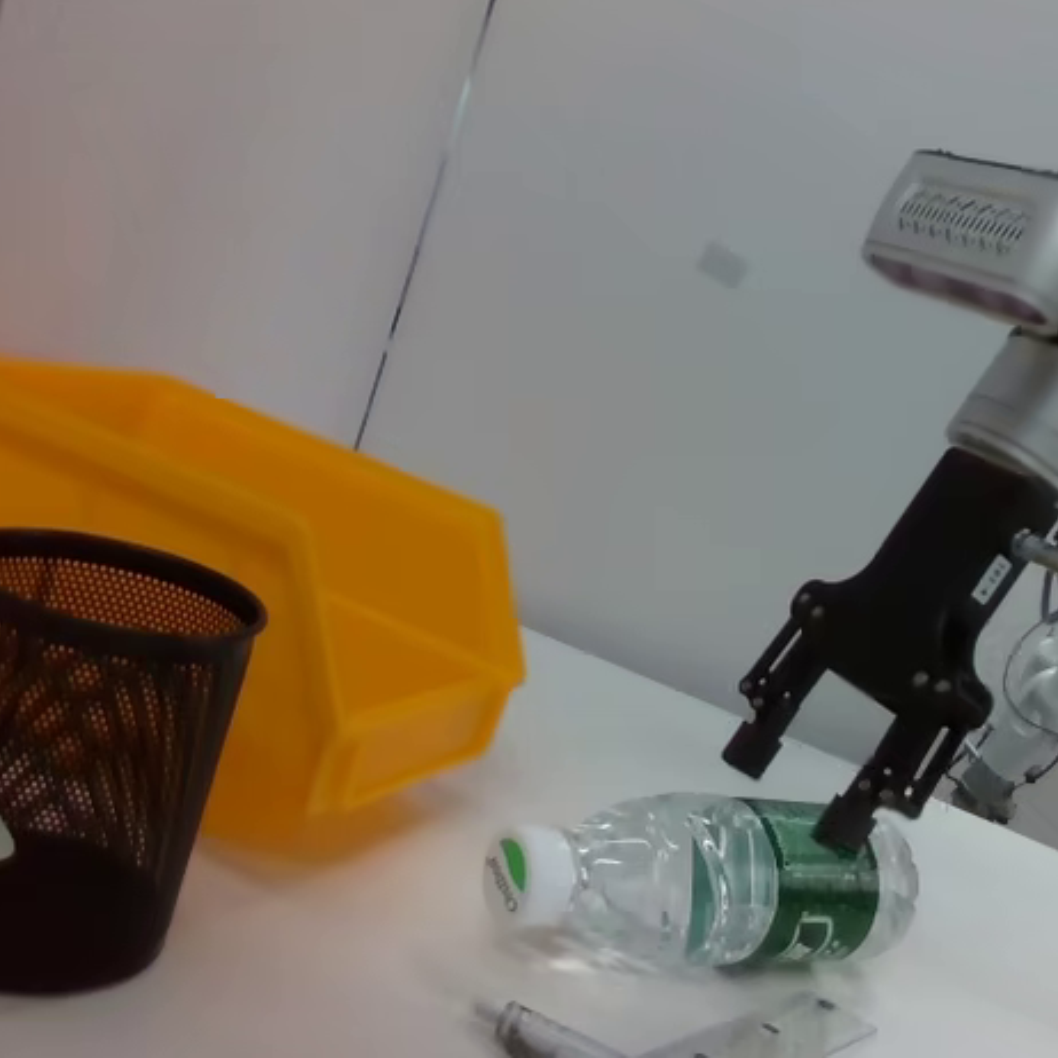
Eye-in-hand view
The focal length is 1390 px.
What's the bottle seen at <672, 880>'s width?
5.8 centimetres

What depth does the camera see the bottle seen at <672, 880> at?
48.0 centimetres

